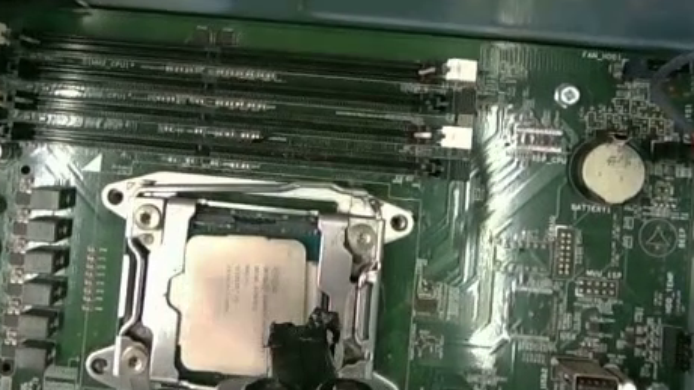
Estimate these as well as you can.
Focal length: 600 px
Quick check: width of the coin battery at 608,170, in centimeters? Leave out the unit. 2.2
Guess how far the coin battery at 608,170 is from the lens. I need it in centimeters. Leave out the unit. 19.0
